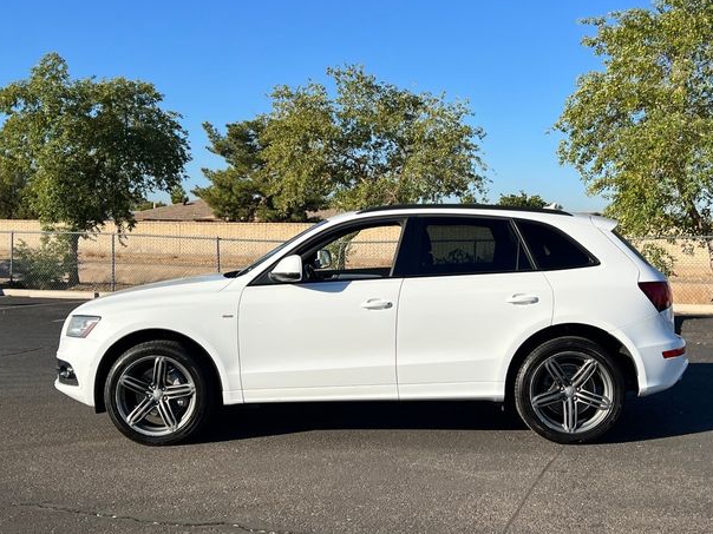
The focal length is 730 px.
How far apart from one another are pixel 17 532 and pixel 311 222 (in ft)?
155

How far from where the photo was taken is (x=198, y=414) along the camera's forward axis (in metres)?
5.36

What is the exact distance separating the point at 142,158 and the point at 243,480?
17.3 meters

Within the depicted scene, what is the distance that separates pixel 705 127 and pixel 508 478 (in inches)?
460

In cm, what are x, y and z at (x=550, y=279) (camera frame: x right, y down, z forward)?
(144, 10, 537)

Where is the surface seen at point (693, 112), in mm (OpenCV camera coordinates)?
(7053, -3236, 15181)

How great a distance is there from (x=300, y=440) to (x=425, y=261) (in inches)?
66.1

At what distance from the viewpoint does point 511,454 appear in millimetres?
5182

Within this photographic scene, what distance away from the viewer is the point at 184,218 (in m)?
59.7

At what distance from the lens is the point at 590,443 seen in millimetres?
5393

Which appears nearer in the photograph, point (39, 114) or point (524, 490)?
point (524, 490)

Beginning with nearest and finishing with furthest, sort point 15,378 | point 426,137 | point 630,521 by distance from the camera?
point 630,521 < point 15,378 < point 426,137

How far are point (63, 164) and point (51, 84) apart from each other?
6.96ft

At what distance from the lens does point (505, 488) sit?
4519 millimetres

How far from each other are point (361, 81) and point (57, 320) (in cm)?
1013

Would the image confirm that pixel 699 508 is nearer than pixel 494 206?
Yes

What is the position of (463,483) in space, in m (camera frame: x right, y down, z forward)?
(0.68, 1.38, 4.60)

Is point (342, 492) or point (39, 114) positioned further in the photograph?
point (39, 114)

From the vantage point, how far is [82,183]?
2004cm

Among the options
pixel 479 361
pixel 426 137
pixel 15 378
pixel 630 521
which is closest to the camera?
pixel 630 521

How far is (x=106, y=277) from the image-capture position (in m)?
26.6

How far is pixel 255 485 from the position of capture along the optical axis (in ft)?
15.2

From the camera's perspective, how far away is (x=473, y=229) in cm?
564
